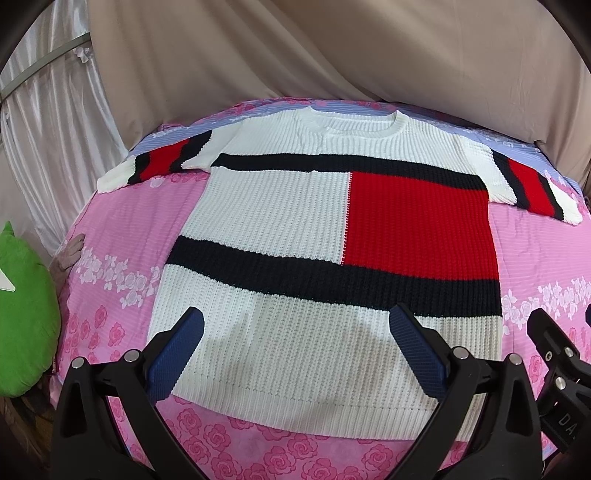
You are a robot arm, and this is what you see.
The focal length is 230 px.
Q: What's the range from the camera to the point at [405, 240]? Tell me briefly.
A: It's roughly 24.3 cm from the lens.
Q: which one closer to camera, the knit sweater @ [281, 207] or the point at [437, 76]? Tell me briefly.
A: Should be the knit sweater @ [281, 207].
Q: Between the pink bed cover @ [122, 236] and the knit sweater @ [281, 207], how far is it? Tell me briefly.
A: They're about 29.2 cm apart.
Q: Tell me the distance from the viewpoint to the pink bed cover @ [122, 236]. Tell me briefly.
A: The camera is 31.7 cm from the pink bed cover @ [122, 236].
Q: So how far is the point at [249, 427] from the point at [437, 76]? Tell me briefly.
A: 74.7 cm or so.
